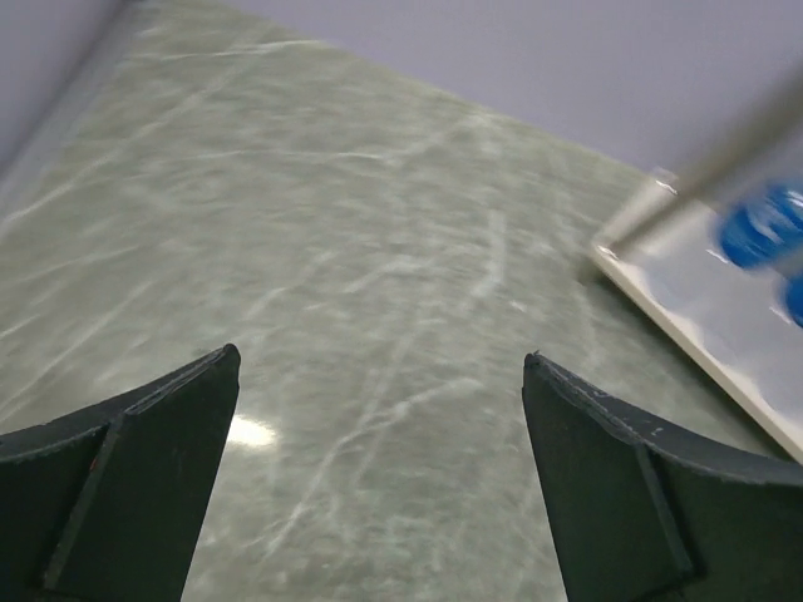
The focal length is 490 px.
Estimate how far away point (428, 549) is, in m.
0.429
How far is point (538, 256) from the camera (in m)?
0.596
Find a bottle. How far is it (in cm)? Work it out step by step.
Position in the image: (762, 231)
Endpoints: (760, 191), (760, 265)
Span in pixels = 265 - 191 = 74 px
True span ≈ 6.6 cm
Distance from the camera = focal length * true span / span in pixels = 490 * 6.6 / 74 = 43.7 cm
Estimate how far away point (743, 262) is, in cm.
44.8
